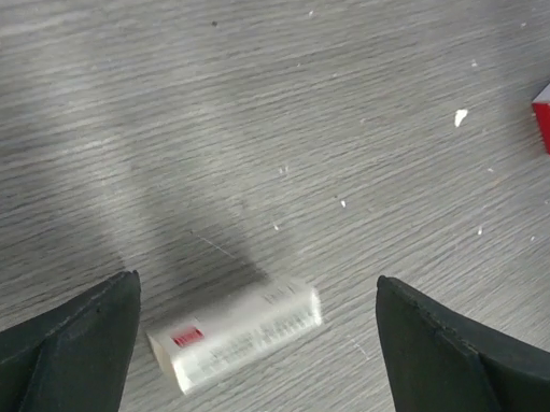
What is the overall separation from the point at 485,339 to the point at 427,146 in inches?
5.88

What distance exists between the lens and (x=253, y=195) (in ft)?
0.593

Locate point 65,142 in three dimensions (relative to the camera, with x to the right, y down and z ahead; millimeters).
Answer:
(-66, -20, 146)

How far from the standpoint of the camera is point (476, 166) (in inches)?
9.64

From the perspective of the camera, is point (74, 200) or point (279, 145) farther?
point (279, 145)

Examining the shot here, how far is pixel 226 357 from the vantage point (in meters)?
0.158

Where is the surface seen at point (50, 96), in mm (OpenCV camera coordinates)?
(-69, -34, 142)

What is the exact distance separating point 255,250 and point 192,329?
4.0cm

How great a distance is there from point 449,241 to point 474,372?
0.169 m

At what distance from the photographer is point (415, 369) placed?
108 millimetres

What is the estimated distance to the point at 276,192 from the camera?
0.609ft

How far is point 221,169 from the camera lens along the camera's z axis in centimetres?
17.3

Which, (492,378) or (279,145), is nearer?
(492,378)

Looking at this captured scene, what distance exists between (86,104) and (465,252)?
19.7cm

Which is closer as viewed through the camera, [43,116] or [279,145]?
[43,116]

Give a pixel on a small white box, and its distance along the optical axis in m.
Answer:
[236, 332], 0.160 m

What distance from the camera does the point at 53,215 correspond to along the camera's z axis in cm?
14.5

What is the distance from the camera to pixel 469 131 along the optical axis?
0.787 ft
